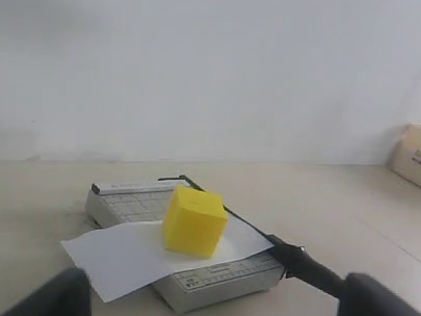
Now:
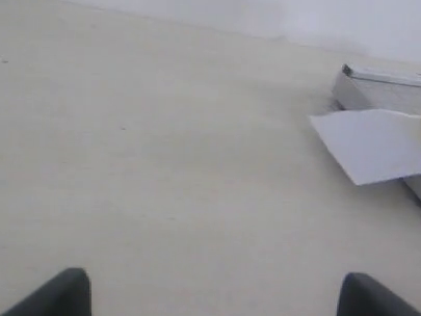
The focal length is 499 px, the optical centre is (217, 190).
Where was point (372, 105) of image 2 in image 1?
[119, 220]
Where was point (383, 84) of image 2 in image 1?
[128, 196]
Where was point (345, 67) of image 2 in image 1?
[93, 186]
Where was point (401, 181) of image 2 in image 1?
[150, 283]
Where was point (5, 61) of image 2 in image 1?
out of view
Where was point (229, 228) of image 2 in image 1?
out of view
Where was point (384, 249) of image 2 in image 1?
out of view
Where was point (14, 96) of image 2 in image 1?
out of view
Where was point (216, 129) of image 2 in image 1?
out of view
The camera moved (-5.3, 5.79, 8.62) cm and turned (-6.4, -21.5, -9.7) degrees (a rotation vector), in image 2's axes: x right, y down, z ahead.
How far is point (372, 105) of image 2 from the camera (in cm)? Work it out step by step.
Match in image 1: (119, 220)
Lens distortion: small
Without the rotation = (119, 220) rotated by (6.4, 21.5, 9.7) degrees = (309, 163)
Parallax in x = 309 - 372 = -63 px
Pixels from centre = 309 - 217 = 92 px
Depth = (focal length * move right - pixels from centre * move ahead) / parallax = (499 * (-5.3) - 92 * 8.62) / (-63) = (-2644.7 - 793.04) / (-63) = -3437.74 / (-63) = 54.6 cm
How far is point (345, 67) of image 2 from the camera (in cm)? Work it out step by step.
Match in image 1: (93, 186)
Lens distortion: small
Without the rotation = (93, 186) rotated by (6.4, 21.5, 9.7) degrees = (289, 125)
Parallax in y = 125 - 67 = 58 px
Pixels from centre = 125 - 190 = -65 px
Depth = (focal length * move down - pixels from centre * move ahead) / parallax = (499 * 5.79 - (-65) * 8.62) / 58 = (2889.21 - (-560.3)) / 58 = 3449.51 / 58 = 59.5 cm
